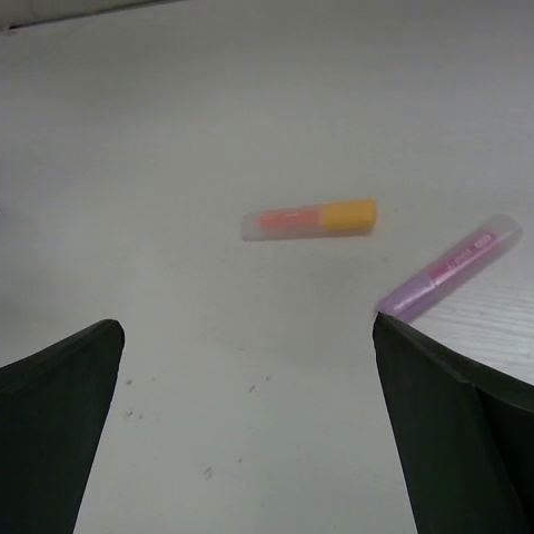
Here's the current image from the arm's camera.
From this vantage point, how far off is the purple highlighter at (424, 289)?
31.1 centimetres.
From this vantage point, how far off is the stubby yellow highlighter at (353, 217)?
35.1 centimetres.
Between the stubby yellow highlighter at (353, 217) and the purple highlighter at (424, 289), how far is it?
8.1 centimetres.
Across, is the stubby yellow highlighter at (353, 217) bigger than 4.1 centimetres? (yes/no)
No.
